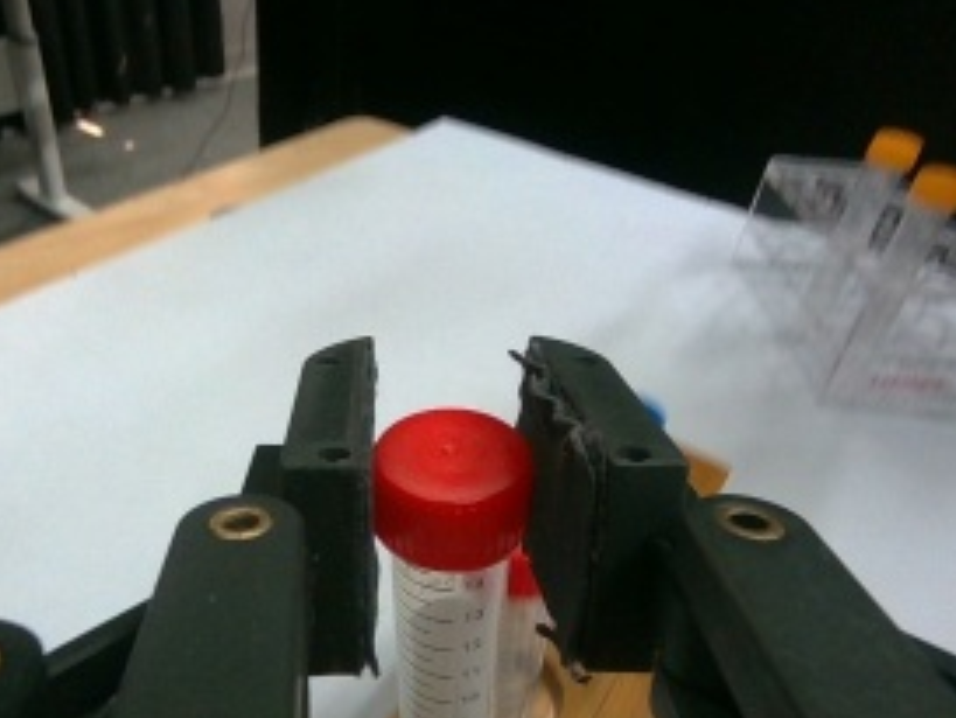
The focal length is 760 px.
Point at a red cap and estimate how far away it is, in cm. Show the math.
Pixel: (453, 460)
Edge pixels: (451, 411), (451, 569)
Apparent size = 569 − 411 = 158 px
Actual size ≈ 2.0 cm
Depth = focal length × actual size / apparent size = 760 × 2.0 / 158 = 9.6 cm
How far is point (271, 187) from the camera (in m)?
0.616
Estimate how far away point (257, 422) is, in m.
0.359
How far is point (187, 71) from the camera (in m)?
2.550
